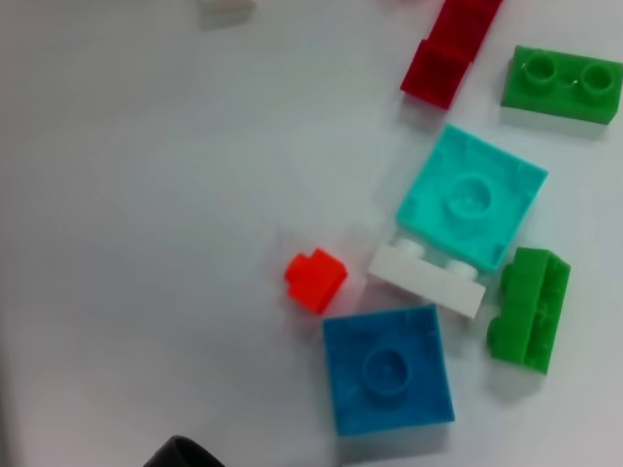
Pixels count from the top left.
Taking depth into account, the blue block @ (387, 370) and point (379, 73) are 3.6 inches apart.
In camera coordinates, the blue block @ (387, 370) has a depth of 8.1 inches.
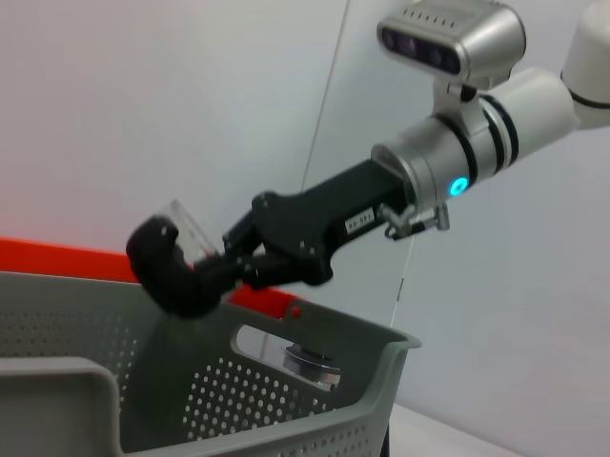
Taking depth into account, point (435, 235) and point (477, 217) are 3.0 inches apart.
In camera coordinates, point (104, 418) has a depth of 7.3 inches.
